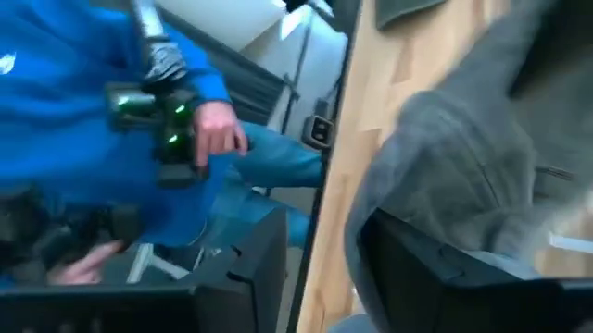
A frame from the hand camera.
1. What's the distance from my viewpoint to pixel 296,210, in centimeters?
about 104.6 centimeters
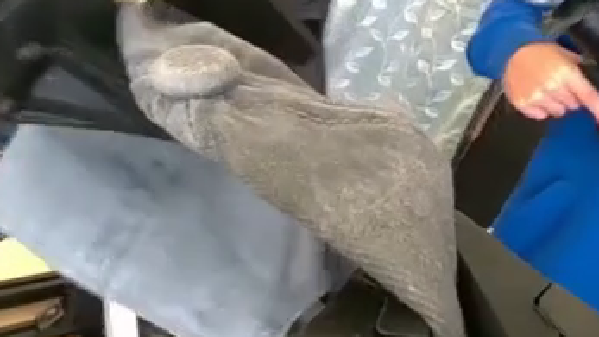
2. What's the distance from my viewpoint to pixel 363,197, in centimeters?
about 8.5 centimeters
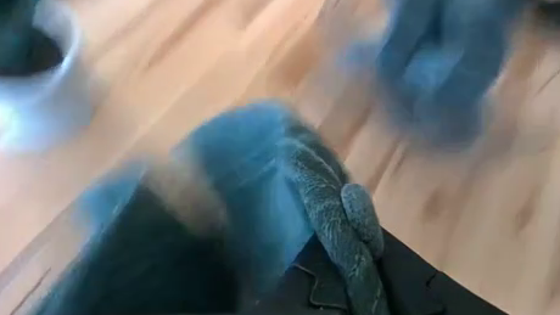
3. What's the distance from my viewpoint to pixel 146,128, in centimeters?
about 41.0 centimeters
